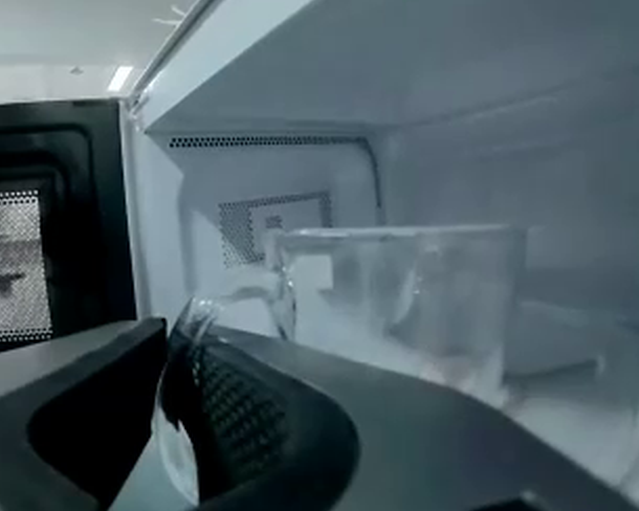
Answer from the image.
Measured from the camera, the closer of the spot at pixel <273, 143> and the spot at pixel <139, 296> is the spot at pixel <139, 296>.
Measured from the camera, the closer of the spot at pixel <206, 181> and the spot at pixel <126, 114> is the spot at pixel <126, 114>.
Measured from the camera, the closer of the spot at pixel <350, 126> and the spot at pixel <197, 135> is the spot at pixel <197, 135>.
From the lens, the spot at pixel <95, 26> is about 1.663 m away.
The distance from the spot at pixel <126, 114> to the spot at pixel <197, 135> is 0.053 m.
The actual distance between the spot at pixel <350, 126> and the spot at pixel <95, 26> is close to 2.825 m.
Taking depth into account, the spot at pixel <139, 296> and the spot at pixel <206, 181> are 0.096 m apart.
